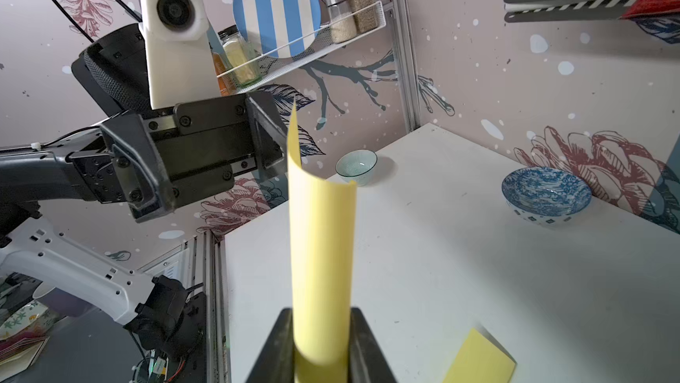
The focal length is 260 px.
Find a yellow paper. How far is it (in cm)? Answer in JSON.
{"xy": [320, 200], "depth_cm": 6.7}
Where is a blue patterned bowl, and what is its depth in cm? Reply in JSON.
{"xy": [545, 194], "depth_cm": 49.3}
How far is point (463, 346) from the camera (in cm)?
35.3
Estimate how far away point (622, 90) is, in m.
0.41
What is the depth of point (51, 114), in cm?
56.6
